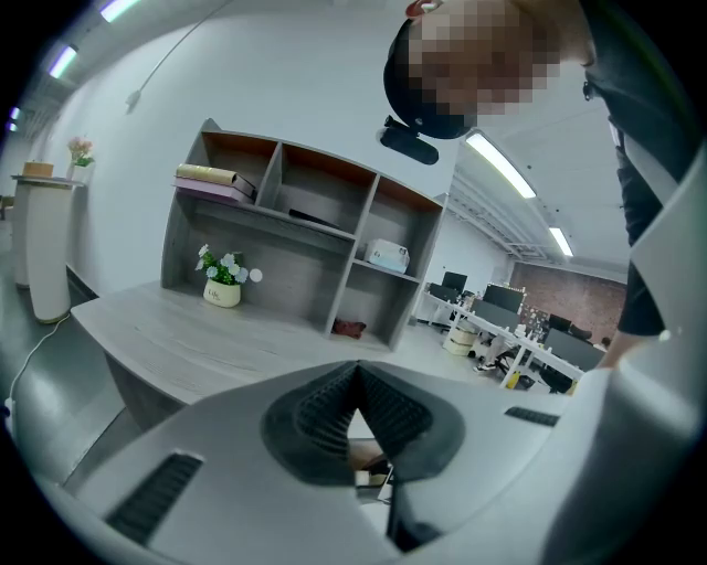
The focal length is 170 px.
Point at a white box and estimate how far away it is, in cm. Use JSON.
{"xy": [387, 255], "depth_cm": 52.3}
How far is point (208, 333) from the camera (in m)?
0.313
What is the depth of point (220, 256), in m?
0.492
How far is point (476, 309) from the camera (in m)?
2.147
